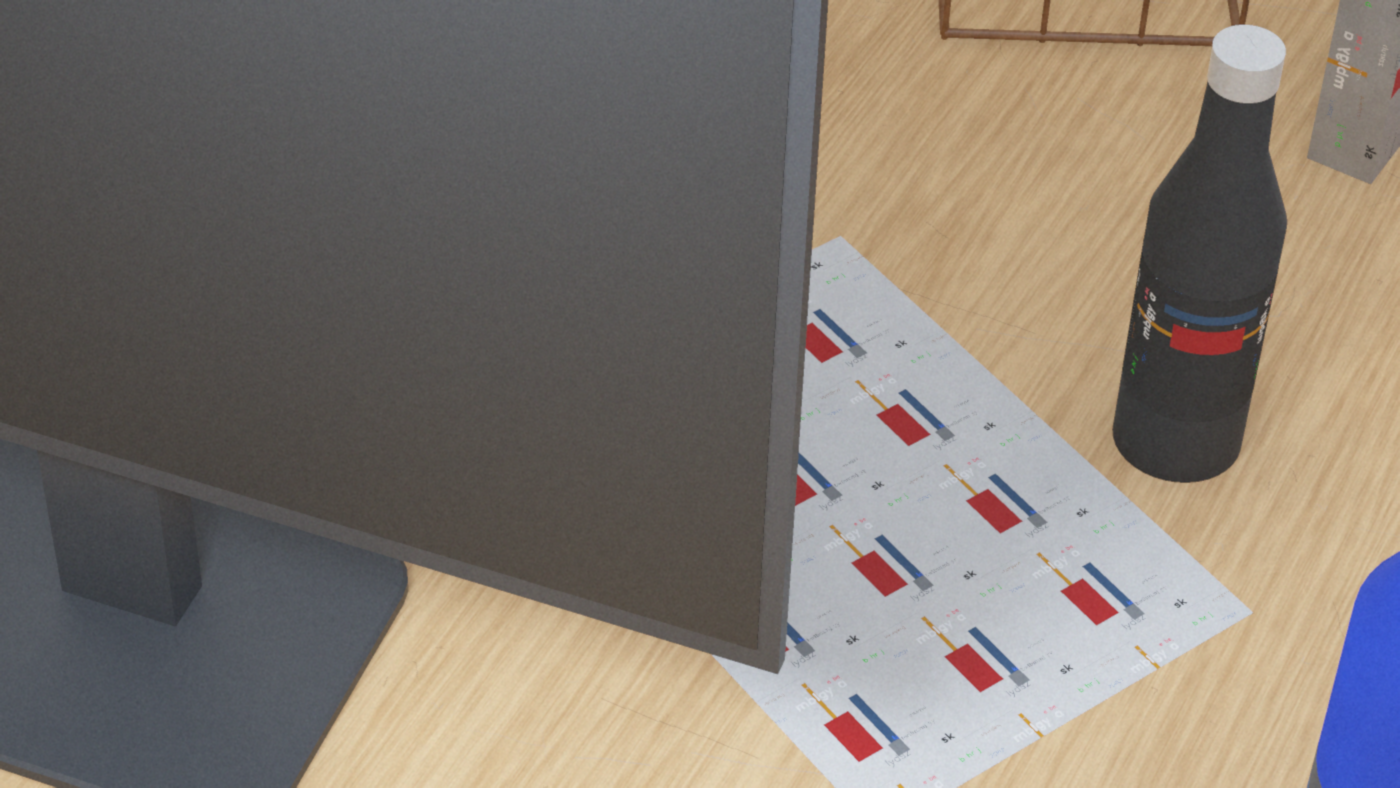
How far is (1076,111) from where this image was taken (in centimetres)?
165.4

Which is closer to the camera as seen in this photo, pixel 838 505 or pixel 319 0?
pixel 319 0

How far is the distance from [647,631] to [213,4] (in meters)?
0.308

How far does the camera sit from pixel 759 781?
1.345 m

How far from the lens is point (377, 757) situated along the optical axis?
1349mm

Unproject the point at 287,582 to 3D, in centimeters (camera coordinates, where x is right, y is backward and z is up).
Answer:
(-18.0, -140.3, -8.2)

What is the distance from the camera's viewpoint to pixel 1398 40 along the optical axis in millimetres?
1554

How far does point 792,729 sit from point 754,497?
21.6 cm

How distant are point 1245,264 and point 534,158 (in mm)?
401

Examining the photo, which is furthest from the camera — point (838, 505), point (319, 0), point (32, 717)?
point (838, 505)

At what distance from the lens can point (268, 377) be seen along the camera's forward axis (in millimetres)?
1231

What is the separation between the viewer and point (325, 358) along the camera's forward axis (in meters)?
1.211

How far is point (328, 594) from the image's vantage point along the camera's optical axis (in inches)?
55.08

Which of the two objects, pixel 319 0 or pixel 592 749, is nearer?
pixel 319 0

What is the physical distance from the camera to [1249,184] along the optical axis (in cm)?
135.9

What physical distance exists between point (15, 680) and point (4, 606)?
4.2 cm

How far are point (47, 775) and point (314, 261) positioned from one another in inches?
11.27

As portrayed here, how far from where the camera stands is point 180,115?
3.770 ft

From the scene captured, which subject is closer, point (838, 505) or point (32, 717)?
point (32, 717)

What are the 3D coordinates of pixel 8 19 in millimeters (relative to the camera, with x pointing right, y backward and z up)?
(-247, -1147, 134)

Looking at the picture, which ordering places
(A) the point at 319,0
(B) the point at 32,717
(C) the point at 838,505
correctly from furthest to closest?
1. (C) the point at 838,505
2. (B) the point at 32,717
3. (A) the point at 319,0

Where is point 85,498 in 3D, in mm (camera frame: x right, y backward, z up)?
(-257, -1344, -44)

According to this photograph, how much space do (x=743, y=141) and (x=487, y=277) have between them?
133mm
